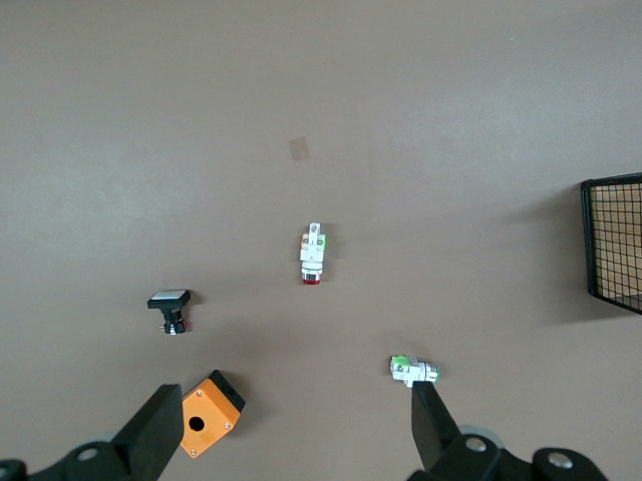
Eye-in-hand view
If you traced a finger across the picture starting from its right side, would it hit the red button at 312,256 after the black switch?
Answer: no
If the black switch swapped spots with whatever lies at the centre of the frame, would the centre item head right or left?
Answer: left
If this photo were mirrored top-to-bottom, would the red button at 312,256 appear on the right or left of the silvery-green cap at 413,372?
Answer: left
